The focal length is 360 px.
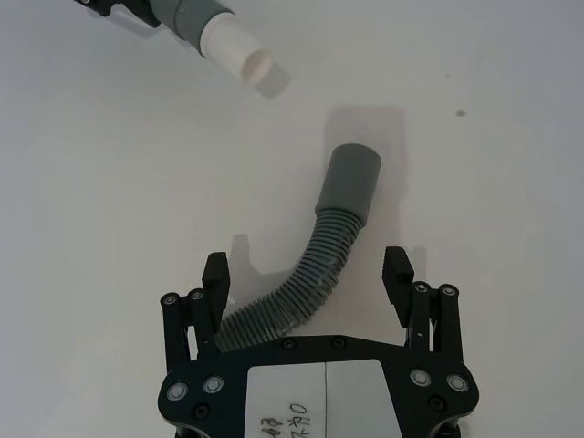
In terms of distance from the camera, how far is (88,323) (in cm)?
18.9

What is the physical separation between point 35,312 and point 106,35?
0.182 meters

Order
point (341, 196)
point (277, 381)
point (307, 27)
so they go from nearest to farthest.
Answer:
point (277, 381) < point (341, 196) < point (307, 27)

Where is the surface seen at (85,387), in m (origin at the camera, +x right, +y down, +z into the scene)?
(-0.104, 0.084, 0.177)

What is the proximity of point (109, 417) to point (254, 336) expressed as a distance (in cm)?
8.1

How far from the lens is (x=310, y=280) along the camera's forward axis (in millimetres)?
167

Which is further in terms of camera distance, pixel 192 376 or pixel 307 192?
pixel 307 192

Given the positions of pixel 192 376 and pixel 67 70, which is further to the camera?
pixel 67 70

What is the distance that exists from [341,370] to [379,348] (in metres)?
0.016

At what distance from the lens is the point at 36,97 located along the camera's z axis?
231mm

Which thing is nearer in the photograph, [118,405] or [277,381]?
[277,381]

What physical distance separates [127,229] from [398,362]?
16.3 cm

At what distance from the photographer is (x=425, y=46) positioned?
0.227 m

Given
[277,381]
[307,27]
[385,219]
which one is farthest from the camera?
[307,27]

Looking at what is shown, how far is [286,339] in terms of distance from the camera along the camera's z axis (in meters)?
0.120

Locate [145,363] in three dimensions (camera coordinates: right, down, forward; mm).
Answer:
(-75, 73, 180)

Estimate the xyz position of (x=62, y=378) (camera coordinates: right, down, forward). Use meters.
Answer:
(-0.116, 0.080, 0.179)

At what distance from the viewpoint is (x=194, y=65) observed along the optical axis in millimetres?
230

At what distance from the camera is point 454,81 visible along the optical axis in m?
0.219

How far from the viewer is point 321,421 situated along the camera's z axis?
0.092 meters

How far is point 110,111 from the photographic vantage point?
0.738 feet

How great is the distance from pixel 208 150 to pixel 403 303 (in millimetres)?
139

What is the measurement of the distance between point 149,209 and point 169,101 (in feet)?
0.232
